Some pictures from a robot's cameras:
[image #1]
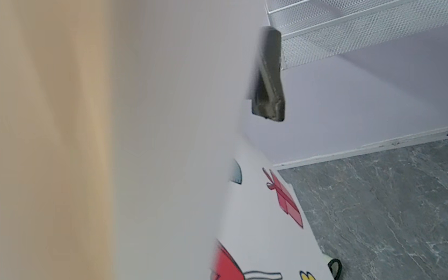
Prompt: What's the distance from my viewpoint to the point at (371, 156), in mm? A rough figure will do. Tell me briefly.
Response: The point at (371, 156) is at a depth of 837 mm.

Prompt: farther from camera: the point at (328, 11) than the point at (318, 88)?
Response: no

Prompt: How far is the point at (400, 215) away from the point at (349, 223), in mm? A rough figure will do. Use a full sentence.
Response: In the real scene, the point at (400, 215) and the point at (349, 223) are separated by 77 mm, point to point.

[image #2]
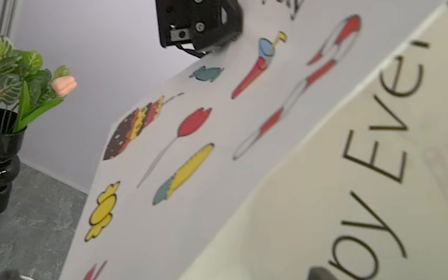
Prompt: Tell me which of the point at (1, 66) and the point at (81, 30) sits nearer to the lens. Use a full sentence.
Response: Between the point at (1, 66) and the point at (81, 30), the one that comes first in depth is the point at (1, 66).

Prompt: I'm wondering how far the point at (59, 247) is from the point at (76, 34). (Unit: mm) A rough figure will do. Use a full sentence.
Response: Measured point to point, the point at (76, 34) and the point at (59, 247) are 426 mm apart.

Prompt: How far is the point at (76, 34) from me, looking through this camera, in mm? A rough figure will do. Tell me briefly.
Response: The point at (76, 34) sits 749 mm from the camera.

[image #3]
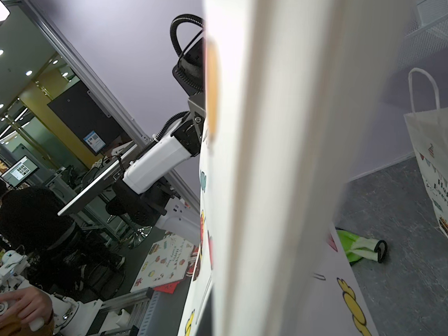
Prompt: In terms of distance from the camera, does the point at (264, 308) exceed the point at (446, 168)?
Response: no

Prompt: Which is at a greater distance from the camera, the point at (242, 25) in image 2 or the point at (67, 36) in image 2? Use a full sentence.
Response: Of the pair the point at (242, 25) in image 2 and the point at (67, 36) in image 2, the one farther out is the point at (67, 36) in image 2.

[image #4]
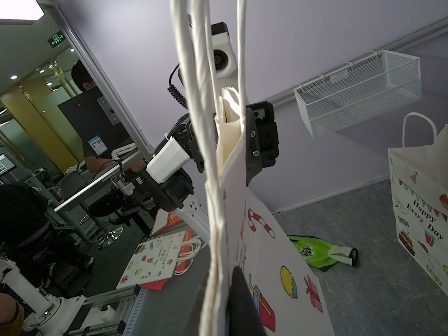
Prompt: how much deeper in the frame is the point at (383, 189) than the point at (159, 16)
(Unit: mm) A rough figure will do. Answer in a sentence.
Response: The distance from the camera to the point at (383, 189) minus the distance to the point at (159, 16) comes out to 104 mm.

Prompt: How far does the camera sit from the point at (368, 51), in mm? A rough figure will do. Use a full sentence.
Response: Looking through the camera, the point at (368, 51) is about 635 mm away.

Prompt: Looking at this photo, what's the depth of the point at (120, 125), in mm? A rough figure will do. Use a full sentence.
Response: The estimated depth of the point at (120, 125) from the camera is 910 mm.

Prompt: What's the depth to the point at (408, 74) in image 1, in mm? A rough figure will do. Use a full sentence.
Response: The depth at the point at (408, 74) in image 1 is 789 mm.

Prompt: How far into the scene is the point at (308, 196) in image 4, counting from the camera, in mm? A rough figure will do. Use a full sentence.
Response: The point at (308, 196) in image 4 sits 859 mm from the camera.

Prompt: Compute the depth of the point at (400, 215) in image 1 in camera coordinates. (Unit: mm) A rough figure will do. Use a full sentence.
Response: From where the picture was taken, the point at (400, 215) in image 1 is about 732 mm away.

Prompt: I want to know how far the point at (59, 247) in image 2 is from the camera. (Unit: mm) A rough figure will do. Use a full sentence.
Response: The distance from the camera to the point at (59, 247) in image 2 comes out to 681 mm.

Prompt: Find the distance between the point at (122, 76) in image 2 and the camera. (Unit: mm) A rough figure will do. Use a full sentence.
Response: Measured from the camera, the point at (122, 76) in image 2 is 777 mm away.

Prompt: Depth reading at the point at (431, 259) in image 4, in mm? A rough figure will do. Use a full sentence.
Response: The point at (431, 259) in image 4 sits 477 mm from the camera.

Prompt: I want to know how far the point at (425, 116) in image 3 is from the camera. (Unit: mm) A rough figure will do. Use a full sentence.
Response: As far as I can tell, the point at (425, 116) in image 3 is 407 mm from the camera.

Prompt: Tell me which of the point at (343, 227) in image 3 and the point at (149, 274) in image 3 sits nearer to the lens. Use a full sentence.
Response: Between the point at (149, 274) in image 3 and the point at (343, 227) in image 3, the nearer to the camera turns out to be the point at (343, 227) in image 3.

